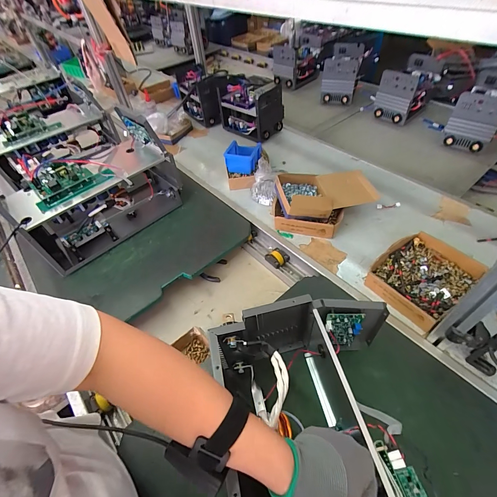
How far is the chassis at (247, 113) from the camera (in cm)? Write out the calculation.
Edge pixels: (219, 108), (284, 108)
Real size: about 27.9 cm
Apparent size = 284 - 219 = 65 px
Focal length: about 280 px
Depth = focal length * real size / apparent size = 280 * 27.9 / 65 = 120.2 cm
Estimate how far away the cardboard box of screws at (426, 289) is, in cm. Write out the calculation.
Edge pixels: (388, 247), (457, 304)
Real size: about 22.1 cm
Apparent size = sqrt((457 - 388)^2 + (304 - 247)^2) = 89 px
Depth = focal length * real size / apparent size = 280 * 22.1 / 89 = 69.5 cm
